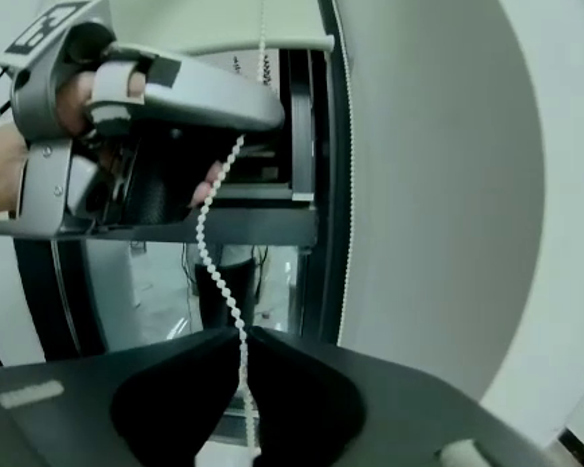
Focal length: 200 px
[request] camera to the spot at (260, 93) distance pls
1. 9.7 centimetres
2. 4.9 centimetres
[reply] 1
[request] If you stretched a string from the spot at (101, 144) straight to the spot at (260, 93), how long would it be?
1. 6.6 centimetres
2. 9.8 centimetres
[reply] 2
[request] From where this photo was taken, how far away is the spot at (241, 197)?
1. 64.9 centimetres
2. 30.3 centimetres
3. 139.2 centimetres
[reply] 2
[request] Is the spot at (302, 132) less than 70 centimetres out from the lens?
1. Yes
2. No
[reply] 1
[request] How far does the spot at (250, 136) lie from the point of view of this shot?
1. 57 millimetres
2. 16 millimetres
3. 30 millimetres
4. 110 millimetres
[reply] 4
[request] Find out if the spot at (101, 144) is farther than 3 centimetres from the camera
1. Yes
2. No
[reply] 1
